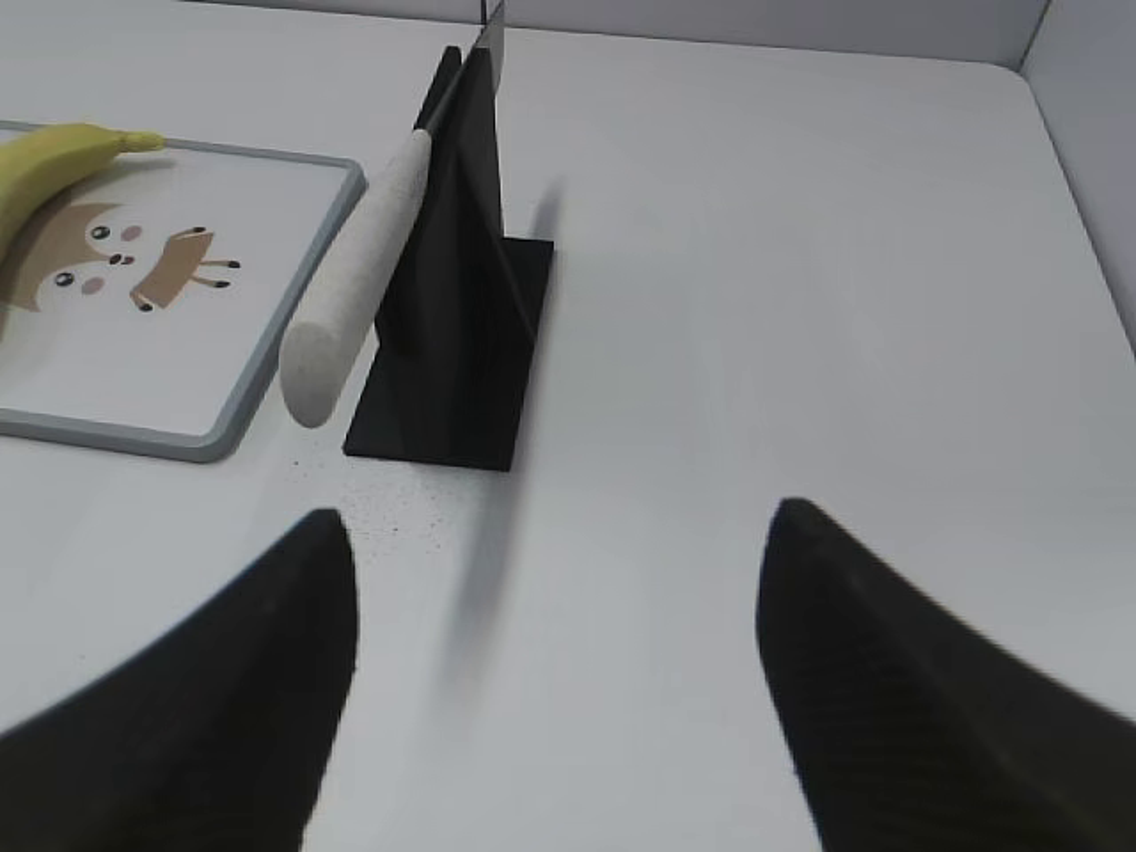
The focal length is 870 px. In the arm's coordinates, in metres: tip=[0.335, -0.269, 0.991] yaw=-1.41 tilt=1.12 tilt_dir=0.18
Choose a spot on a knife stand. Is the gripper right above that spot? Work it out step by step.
Knife stand: pixel (458, 315)
Where the gripper would land: below the picture
Error right in the picture ≈ -0.049 m
Error up in the picture ≈ 0.225 m
Picture right, in the arm's axes = (cos(yaw), sin(yaw)) = (cos(-1.41), sin(-1.41)) = (0.160, -0.987)
Picture up, in the arm's axes = (-sin(yaw), cos(yaw)) = (0.987, 0.160)
Move = error right × picture right + error up × picture up = -0.049 × (0.160, -0.987) + 0.225 × (0.987, 0.160) = (0.214, 0.084) m
Target = tip + move = (0.335, -0.269) + (0.214, 0.084) = (0.549, -0.185) m
Distance to move = √(0.214² + 0.084²) = 0.230 m
Lined up (within 0.02 m)? 0.230 ≥ 0.02, so no
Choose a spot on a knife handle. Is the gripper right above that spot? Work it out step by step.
Knife handle: pixel (325, 336)
Where the gripper would land: below the picture
Error right in the picture ≈ -0.069 m
Error up in the picture ≈ 0.120 m
Picture right, in the arm's axes = (cos(yaw), sin(yaw)) = (cos(-1.41), sin(-1.41)) = (0.160, -0.987)
Picture up, in the arm's axes = (-sin(yaw), cos(yaw)) = (0.987, 0.160)
Move = error right × picture right + error up × picture up = -0.069 × (0.160, -0.987) + 0.120 × (0.987, 0.160) = (0.107, 0.087) m
Target = tip + move = (0.335, -0.269) + (0.107, 0.087) = (0.442, -0.182) m
Distance to move = √(0.107² + 0.087²) = 0.138 m
Lined up (within 0.02 m)? 0.138 ≥ 0.02, so no
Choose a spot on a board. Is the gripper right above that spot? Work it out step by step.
Board: pixel (151, 288)
Where the gripper would land: below the picture
Error right in the picture ≈ -0.220 m
Error up in the picture ≈ 0.289 m
Picture right, in the arm's axes = (cos(yaw), sin(yaw)) = (cos(-1.41), sin(-1.41)) = (0.160, -0.987)
Picture up, in the arm's axes = (-sin(yaw), cos(yaw)) = (0.987, 0.160)
Move = error right × picture right + error up × picture up = -0.220 × (0.160, -0.987) + 0.289 × (0.987, 0.160) = (0.250, 0.263) m
Target = tip + move = (0.335, -0.269) + (0.250, 0.263) = (0.585, -0.006) m
Distance to move = √(0.250² + 0.263²) = 0.363 m
Lined up (within 0.02 m)? 0.363 ≥ 0.02, so no
